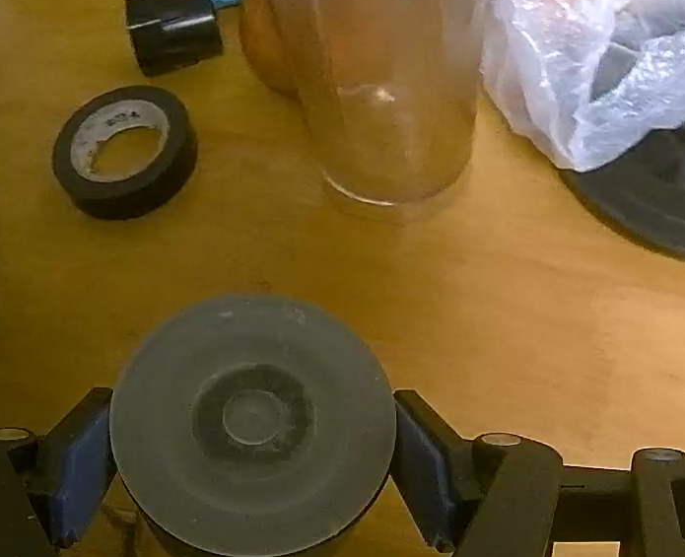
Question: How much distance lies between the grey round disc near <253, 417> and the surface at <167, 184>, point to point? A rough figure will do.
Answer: 237 mm

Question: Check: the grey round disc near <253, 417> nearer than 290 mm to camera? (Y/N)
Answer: Y

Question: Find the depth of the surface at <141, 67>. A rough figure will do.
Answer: 378 mm

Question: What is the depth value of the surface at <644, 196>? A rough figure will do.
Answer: 303 mm

